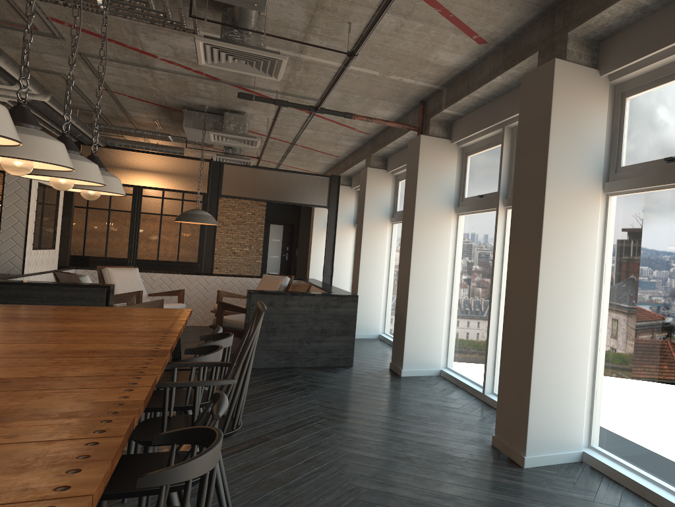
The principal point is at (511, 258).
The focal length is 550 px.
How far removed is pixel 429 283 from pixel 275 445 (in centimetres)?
277

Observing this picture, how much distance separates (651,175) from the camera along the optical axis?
342 cm

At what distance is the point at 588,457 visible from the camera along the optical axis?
3.69 meters

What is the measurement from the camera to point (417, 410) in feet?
15.5

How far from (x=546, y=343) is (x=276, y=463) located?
181 centimetres

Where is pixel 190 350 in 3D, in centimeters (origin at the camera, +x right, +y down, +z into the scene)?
(-180, 51, 308)

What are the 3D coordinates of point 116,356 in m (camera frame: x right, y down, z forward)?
(-1.68, 0.41, 2.33)

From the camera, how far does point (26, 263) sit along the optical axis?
19.5ft

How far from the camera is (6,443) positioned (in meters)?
1.29

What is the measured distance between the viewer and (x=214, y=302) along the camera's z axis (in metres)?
8.74

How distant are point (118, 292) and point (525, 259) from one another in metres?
6.41

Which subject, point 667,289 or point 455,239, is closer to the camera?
point 667,289

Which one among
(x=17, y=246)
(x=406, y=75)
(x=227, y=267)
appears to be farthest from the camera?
(x=227, y=267)

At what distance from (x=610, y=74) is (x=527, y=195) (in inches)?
39.8

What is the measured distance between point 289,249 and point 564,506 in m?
15.5

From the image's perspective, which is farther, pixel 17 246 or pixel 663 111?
pixel 17 246

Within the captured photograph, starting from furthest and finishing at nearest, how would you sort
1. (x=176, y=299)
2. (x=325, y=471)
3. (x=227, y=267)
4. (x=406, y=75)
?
(x=227, y=267) → (x=176, y=299) → (x=406, y=75) → (x=325, y=471)

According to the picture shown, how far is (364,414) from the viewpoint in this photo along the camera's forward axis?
4.47m

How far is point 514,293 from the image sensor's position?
3847 mm

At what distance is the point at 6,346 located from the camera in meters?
2.37

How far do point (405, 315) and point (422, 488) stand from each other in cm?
313

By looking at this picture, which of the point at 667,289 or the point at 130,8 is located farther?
the point at 130,8

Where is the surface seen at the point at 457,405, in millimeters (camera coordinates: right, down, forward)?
(-484, 1326, 4988)
